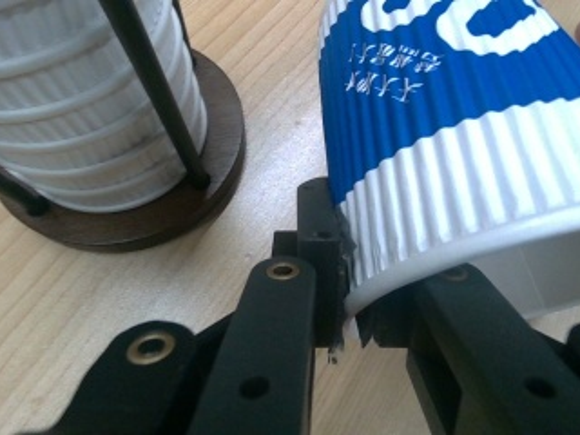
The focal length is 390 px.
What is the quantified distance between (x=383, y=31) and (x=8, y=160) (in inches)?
4.77

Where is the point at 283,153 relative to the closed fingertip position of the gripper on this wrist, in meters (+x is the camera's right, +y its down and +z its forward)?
(-0.021, -0.032, 0.076)

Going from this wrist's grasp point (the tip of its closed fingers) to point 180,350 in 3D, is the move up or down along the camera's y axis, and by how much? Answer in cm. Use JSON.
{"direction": "down", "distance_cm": 1.8}

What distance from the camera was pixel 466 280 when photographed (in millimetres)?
71

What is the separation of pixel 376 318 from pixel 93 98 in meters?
0.093

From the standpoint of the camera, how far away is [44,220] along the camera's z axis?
0.535 feet

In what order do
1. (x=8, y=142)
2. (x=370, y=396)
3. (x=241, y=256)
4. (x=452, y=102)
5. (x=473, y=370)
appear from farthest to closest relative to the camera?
(x=241, y=256) > (x=370, y=396) > (x=8, y=142) > (x=452, y=102) > (x=473, y=370)

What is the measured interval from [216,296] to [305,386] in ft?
0.378

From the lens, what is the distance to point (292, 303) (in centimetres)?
6.7

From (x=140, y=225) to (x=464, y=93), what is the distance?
0.131 m

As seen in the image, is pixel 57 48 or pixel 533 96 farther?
pixel 57 48

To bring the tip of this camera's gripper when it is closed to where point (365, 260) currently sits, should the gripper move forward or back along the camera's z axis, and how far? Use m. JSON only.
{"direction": "back", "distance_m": 0.028}

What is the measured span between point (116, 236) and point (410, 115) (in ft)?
0.412

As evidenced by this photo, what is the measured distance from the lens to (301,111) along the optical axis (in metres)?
0.196

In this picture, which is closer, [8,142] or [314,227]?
[314,227]

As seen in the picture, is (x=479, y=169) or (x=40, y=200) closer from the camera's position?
(x=479, y=169)

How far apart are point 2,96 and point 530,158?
0.119 metres

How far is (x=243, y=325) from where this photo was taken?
0.205 ft

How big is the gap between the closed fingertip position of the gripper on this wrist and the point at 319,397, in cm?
7.5

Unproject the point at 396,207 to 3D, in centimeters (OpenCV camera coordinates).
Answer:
(2.2, -0.2, 7.8)

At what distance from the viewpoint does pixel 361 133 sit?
9.2 cm

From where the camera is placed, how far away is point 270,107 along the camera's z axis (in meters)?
0.196

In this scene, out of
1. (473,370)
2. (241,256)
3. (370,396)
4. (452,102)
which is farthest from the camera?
(241,256)

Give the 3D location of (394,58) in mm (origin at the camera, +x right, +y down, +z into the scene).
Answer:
(25, -37, 90)

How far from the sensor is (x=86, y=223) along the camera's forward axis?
16.2 centimetres

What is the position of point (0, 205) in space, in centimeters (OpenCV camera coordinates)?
(-12.3, -0.5, 17.7)

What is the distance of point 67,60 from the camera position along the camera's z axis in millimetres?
98
